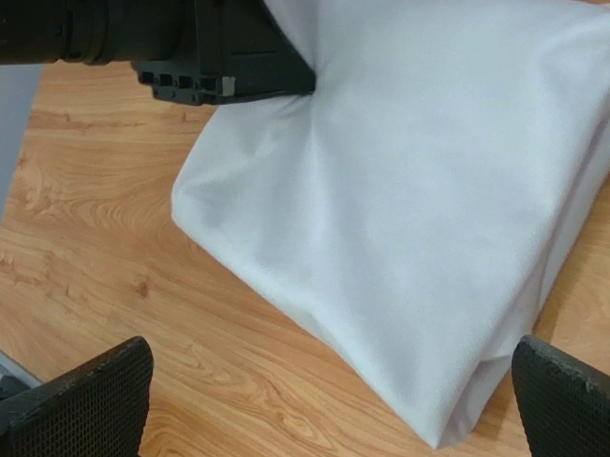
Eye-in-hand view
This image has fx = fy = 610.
Depth-wise, along the approach, the white cloth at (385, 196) lies in front of the fingers by 5.5 in.
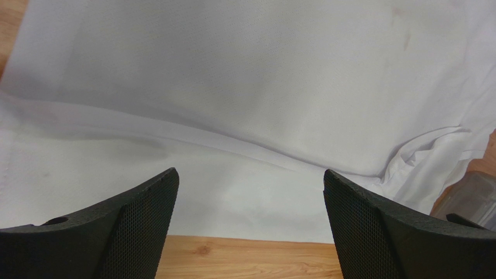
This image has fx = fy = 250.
Depth-wise, along the approach, the cloth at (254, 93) lies in front of the fingers by 2.4 in.
